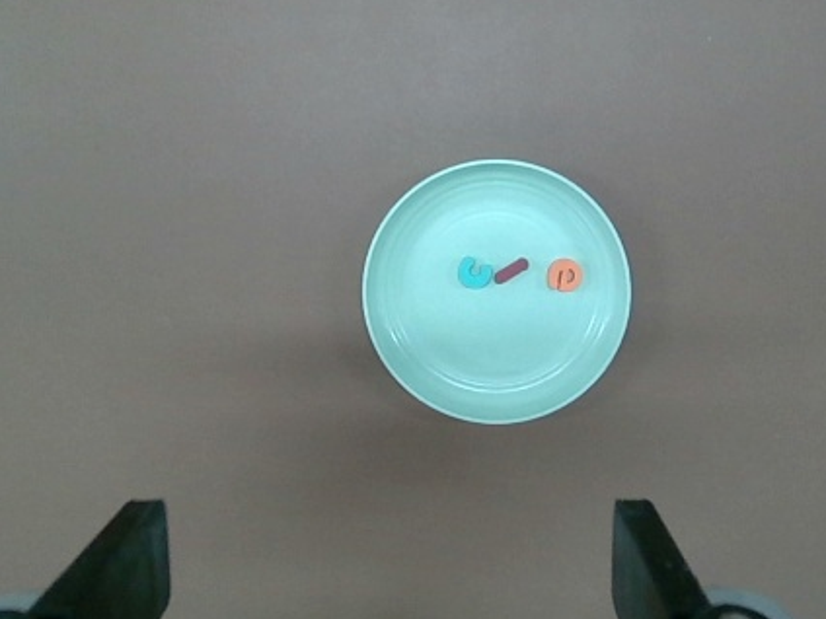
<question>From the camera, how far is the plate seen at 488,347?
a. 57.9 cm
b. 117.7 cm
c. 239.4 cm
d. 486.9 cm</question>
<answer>a.</answer>
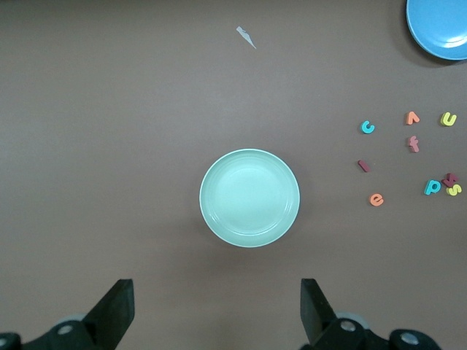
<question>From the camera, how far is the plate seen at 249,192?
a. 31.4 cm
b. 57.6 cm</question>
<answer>b.</answer>
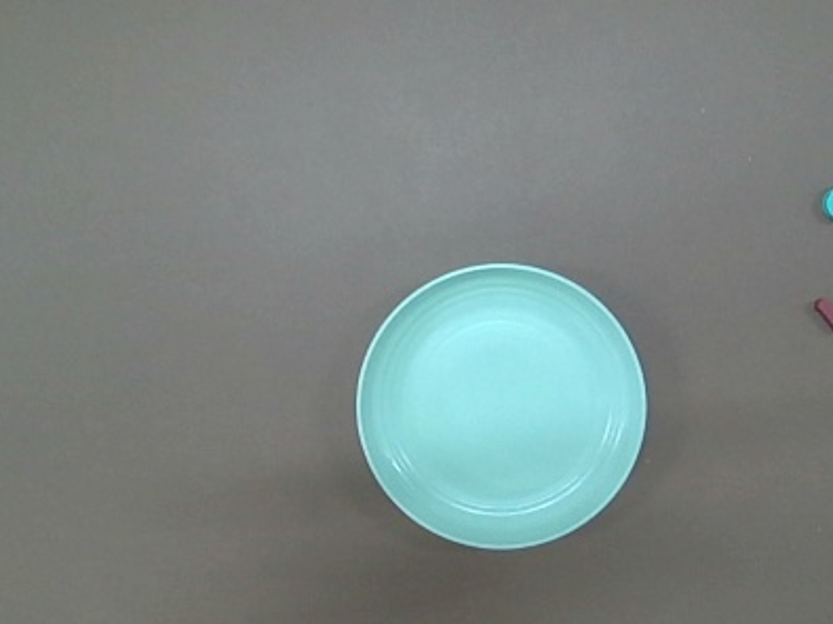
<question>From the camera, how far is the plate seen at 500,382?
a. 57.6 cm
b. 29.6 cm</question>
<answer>a.</answer>
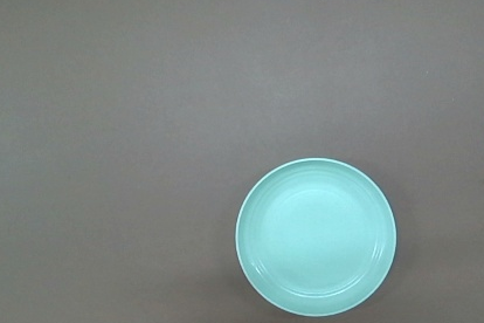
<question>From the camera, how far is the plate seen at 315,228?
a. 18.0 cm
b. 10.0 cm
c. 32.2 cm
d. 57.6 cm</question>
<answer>d.</answer>
